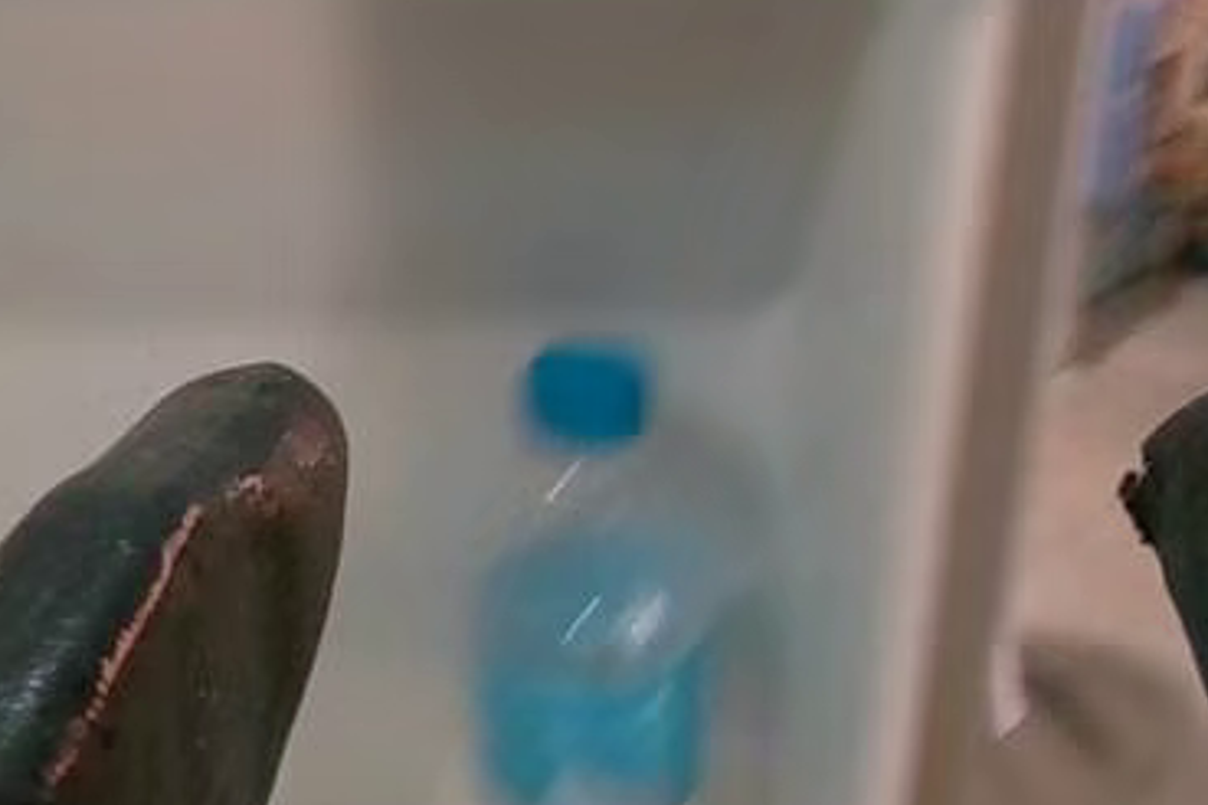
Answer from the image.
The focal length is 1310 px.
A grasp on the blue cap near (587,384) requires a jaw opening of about 28 millimetres.
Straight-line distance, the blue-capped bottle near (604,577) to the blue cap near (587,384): 52 millimetres.
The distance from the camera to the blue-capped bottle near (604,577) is 324 millimetres.
